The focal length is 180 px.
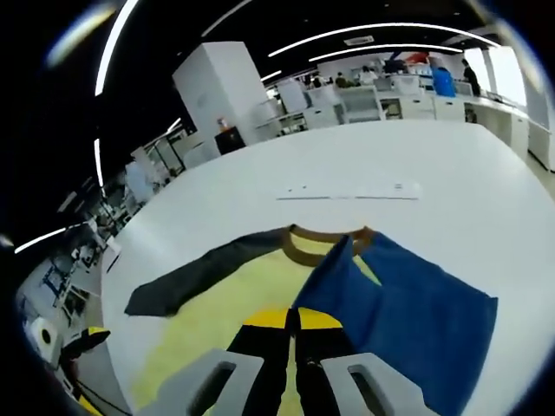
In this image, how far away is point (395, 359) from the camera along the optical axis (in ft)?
0.359

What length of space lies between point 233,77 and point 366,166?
2905 mm

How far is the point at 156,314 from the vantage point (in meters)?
0.256

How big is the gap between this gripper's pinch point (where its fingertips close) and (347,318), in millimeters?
69

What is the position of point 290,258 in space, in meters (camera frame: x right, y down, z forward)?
(0.003, 0.049, 0.255)

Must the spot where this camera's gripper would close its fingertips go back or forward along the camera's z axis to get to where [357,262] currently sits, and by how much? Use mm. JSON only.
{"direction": "forward", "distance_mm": 79}

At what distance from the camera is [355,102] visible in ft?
5.208

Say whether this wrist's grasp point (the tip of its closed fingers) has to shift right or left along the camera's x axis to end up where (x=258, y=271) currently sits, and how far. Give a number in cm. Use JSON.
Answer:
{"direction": "left", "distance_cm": 5.3}

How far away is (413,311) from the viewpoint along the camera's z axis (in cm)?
13.5

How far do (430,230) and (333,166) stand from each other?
29.6 cm

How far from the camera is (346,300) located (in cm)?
16.4

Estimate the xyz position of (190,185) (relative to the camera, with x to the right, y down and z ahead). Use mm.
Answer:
(-576, -229, 959)

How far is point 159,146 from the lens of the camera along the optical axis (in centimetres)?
433.9

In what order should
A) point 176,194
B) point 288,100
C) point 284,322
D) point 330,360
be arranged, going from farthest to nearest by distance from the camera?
point 288,100 → point 176,194 → point 284,322 → point 330,360

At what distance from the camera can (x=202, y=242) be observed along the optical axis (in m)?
0.391

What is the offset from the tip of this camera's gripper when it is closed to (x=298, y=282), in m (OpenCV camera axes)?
(0.002, 0.018, 0.092)

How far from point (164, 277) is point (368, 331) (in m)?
0.409

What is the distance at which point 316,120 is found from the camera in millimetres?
1929

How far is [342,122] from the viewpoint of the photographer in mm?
1861

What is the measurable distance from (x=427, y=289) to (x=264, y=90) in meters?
3.525

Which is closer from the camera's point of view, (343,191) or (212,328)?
(212,328)

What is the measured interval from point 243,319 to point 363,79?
5.975 m

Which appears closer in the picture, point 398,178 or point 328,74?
point 398,178

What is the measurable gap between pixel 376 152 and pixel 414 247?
0.326 m

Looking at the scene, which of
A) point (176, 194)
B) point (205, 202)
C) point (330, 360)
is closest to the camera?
point (330, 360)

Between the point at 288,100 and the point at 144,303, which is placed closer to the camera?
the point at 144,303

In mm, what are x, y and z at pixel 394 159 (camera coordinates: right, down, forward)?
(255, -156, 371)
